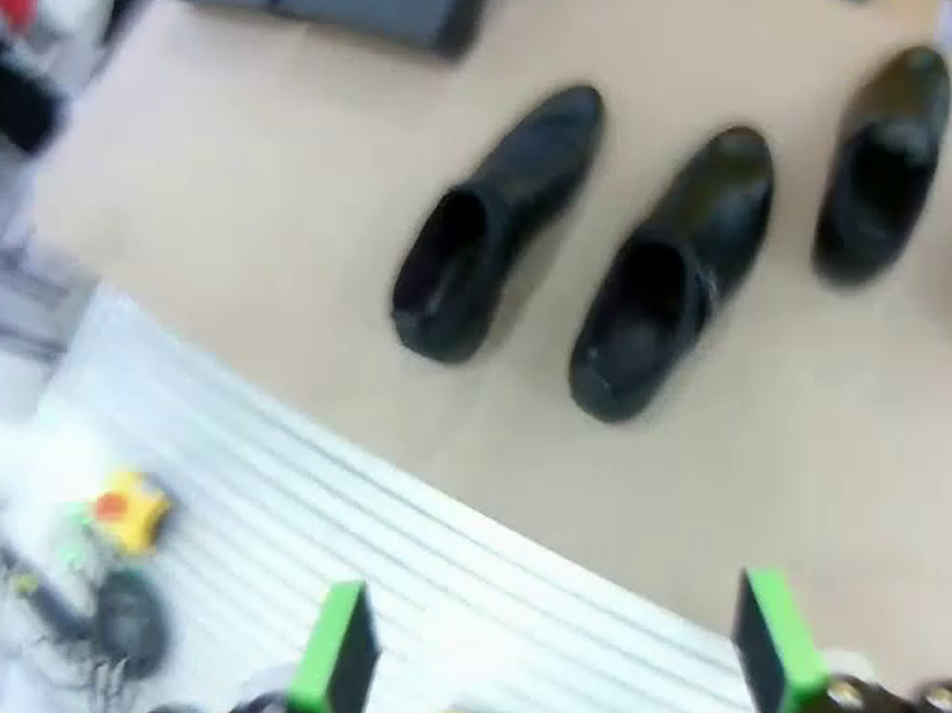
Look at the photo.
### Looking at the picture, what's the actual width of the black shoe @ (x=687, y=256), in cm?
8.1 cm

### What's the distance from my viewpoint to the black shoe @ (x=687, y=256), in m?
0.444 m

